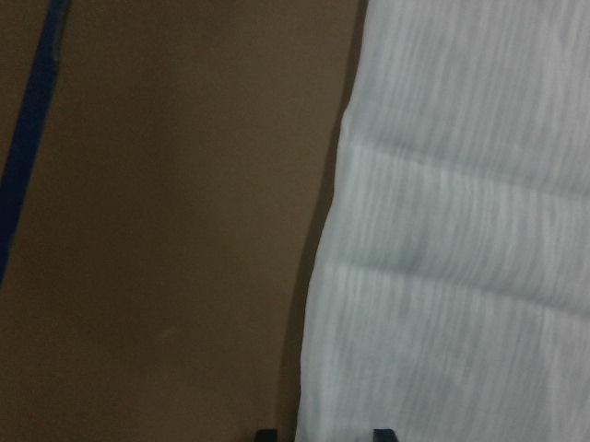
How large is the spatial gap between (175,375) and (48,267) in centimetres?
6.0

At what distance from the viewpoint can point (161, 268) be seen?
154mm

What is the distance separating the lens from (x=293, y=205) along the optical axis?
0.509 ft

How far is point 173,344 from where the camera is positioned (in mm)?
154

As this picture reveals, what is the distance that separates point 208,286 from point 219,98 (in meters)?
0.068

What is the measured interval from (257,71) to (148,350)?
0.108 m

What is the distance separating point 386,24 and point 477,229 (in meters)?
0.080

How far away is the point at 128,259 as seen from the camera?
154 mm

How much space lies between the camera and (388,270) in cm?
15.3

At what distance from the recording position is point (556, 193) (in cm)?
15.6

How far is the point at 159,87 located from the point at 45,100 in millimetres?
41

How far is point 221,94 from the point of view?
0.155m

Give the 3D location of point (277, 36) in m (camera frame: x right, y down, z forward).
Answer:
(-0.006, -0.068, 0.155)

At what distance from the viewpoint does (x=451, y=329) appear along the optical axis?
0.154 m

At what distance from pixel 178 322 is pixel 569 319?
0.142m

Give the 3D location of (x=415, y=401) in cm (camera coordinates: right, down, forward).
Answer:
(4.3, 6.4, 15.4)

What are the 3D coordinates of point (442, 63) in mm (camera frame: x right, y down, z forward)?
(53, -58, 155)

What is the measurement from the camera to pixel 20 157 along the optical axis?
0.505ft
